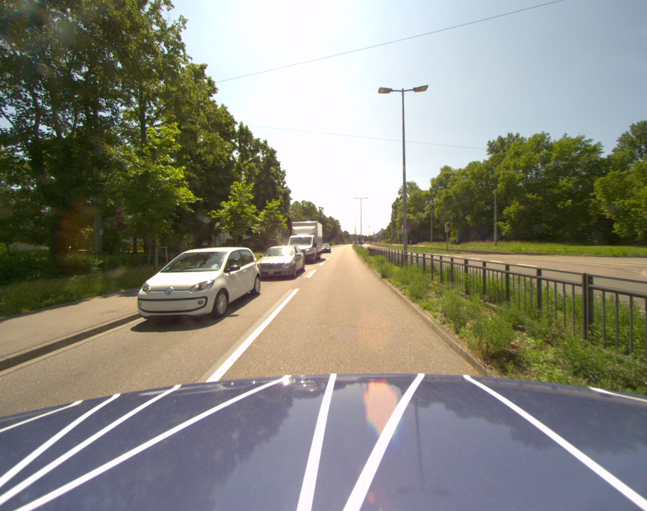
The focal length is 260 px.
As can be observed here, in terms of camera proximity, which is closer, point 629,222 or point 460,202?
point 629,222

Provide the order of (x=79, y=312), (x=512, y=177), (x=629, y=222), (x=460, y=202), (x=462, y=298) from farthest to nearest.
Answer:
(x=460, y=202) → (x=512, y=177) → (x=629, y=222) → (x=79, y=312) → (x=462, y=298)

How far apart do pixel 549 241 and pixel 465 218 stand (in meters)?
17.9

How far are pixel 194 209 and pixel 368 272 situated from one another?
2118cm

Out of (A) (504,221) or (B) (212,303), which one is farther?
(A) (504,221)

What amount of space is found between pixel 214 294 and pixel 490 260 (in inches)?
813

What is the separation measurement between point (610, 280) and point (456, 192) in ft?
199

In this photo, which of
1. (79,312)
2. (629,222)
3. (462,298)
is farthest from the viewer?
(629,222)

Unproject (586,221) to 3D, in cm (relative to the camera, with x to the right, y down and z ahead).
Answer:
(5575, -715, 5246)

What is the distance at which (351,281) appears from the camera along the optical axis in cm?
1101

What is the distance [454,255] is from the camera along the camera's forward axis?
2611 centimetres

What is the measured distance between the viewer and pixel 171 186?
37.4ft

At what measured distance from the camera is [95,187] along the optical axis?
466 inches

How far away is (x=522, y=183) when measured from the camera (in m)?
55.1

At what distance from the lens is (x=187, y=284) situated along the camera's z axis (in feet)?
17.7

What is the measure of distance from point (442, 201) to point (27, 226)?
3244 inches

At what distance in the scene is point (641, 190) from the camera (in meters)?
30.8

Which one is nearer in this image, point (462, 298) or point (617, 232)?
point (462, 298)

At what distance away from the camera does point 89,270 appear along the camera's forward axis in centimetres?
1214

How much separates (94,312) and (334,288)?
6531 mm

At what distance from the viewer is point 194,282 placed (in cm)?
553

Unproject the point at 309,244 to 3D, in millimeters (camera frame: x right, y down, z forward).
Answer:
(-1038, -860, 19721)

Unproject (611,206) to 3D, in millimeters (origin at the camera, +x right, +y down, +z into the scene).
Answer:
(40703, -6907, 34689)
